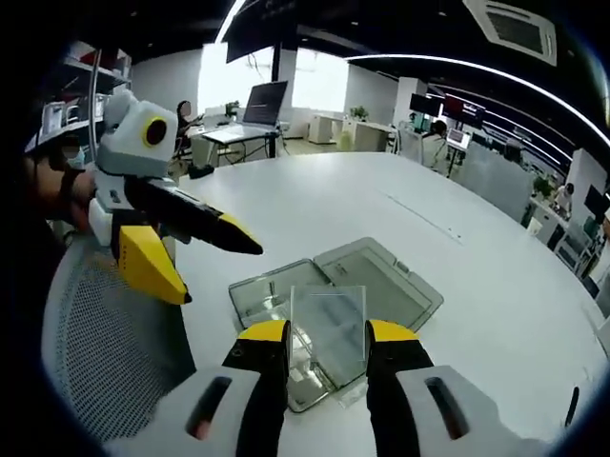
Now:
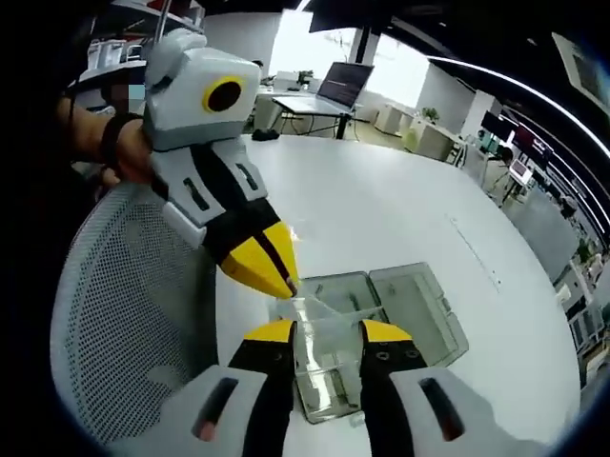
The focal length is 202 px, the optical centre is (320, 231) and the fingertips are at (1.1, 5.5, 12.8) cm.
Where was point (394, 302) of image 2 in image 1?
[346, 278]
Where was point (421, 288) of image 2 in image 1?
[372, 259]
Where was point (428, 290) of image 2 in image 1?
[380, 260]
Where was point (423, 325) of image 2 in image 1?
[387, 292]
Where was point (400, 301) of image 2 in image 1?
[353, 276]
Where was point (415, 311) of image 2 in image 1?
[371, 282]
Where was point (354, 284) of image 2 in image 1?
[301, 273]
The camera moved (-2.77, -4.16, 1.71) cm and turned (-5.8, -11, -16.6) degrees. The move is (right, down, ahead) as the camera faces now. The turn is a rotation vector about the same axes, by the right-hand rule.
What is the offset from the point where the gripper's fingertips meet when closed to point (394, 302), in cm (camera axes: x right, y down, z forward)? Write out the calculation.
In image 1: (346, 278)
Lens distortion: too large to triangulate
Depth ≈ 24.4 cm
Right of the camera ≈ 9.8 cm
Down from the camera ≈ 9.4 cm
Offset = (right, down, depth) - fingertips = (9.8, 9.4, 24.4) - (1.1, 5.5, 12.8) = (8.7, 3.9, 11.6) cm
Between the fingers? no
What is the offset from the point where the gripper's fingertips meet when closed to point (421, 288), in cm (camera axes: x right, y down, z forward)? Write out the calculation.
In image 1: (372, 259)
Lens distortion: too large to triangulate
Depth ≈ 27.0 cm
Right of the camera ≈ 15.3 cm
Down from the camera ≈ 8.5 cm
Offset = (right, down, depth) - fingertips = (15.3, 8.5, 27.0) - (1.1, 5.5, 12.8) = (14.2, 3.0, 14.2) cm
Between the fingers? no
